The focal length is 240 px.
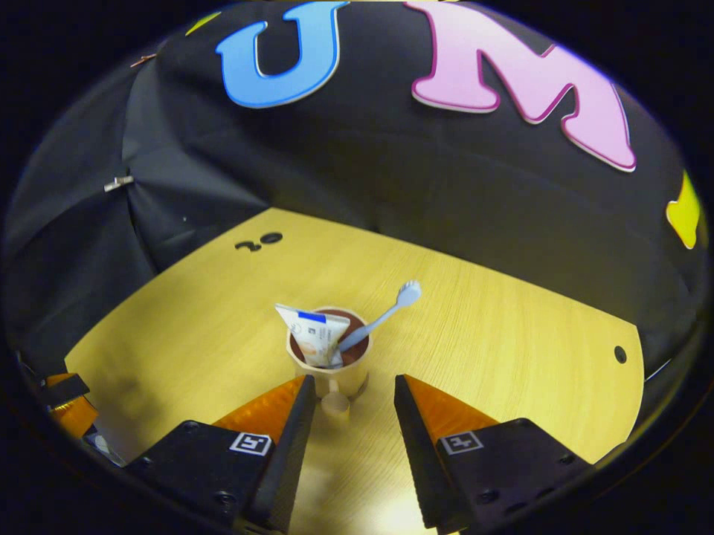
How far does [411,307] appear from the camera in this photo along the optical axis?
369mm

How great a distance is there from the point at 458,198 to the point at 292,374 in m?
0.40

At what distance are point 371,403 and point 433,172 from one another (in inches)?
15.33

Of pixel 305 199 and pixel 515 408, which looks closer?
pixel 515 408

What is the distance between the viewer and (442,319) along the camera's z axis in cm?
34.7

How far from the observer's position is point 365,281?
0.42 m

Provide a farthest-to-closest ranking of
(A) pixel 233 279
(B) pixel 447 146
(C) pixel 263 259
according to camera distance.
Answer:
(C) pixel 263 259, (A) pixel 233 279, (B) pixel 447 146

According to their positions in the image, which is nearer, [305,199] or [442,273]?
[442,273]

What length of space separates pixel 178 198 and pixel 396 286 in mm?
713

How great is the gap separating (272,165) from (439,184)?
37.5 centimetres

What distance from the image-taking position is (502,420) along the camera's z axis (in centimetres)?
19.8

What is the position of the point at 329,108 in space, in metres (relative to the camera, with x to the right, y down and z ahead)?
(-0.045, -0.306, 0.315)

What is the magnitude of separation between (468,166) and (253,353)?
0.44m

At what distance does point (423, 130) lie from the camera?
29.2 centimetres

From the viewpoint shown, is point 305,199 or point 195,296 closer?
point 195,296

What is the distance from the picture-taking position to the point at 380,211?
48.5 cm

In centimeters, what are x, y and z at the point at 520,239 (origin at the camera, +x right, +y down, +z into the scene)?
(29.4, -5.9, 35.3)

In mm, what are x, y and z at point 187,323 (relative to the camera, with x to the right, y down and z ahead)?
(-289, 106, 320)

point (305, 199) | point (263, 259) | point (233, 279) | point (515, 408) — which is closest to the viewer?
point (515, 408)

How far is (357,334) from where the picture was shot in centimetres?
19.6

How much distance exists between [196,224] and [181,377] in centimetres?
59.8

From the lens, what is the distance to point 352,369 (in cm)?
17.1

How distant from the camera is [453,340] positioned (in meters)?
0.31
